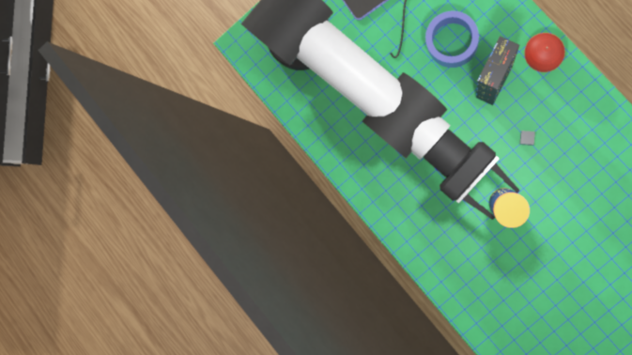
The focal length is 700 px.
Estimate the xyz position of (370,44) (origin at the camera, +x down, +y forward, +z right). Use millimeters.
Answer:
(-266, 1389, 109)

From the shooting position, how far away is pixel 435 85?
1.359 m

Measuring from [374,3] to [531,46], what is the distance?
1.054ft

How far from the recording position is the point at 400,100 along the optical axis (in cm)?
114.2

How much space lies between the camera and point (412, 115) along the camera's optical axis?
3.736ft

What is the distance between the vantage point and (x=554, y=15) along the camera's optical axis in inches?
83.47

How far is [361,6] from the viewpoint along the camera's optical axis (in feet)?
4.554

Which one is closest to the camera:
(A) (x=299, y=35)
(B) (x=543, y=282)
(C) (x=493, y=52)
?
(A) (x=299, y=35)

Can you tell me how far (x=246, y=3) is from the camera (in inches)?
91.84

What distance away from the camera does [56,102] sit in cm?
246.3

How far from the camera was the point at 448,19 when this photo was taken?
1.323 metres

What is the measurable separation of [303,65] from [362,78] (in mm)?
288

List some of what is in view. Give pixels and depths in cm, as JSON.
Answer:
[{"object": "bottle", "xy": [509, 208], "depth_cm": 109.1}, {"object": "box", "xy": [496, 70], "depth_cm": 114.9}]

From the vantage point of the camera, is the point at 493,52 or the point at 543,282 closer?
the point at 493,52

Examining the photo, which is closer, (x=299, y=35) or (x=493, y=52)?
(x=299, y=35)

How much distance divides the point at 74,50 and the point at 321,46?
5.318ft

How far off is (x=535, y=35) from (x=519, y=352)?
596 mm

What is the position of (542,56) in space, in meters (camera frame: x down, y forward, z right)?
(-0.220, 1.255, 0.414)
